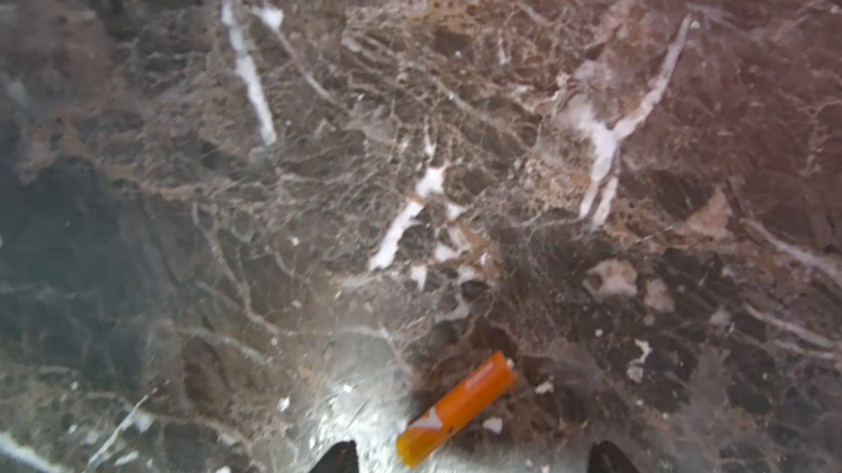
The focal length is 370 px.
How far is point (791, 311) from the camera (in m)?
0.116
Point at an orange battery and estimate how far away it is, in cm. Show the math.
Pixel: (487, 382)
Endpoints: (400, 456), (511, 363)
Apparent span = √((511 − 400)² + (456 − 363)²) = 145 px
True span ≈ 4.4 cm
Depth = focal length × true span / apparent span = 370 × 4.4 / 145 = 11.2 cm
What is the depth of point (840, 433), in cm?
11.5
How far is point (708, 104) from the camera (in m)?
0.119
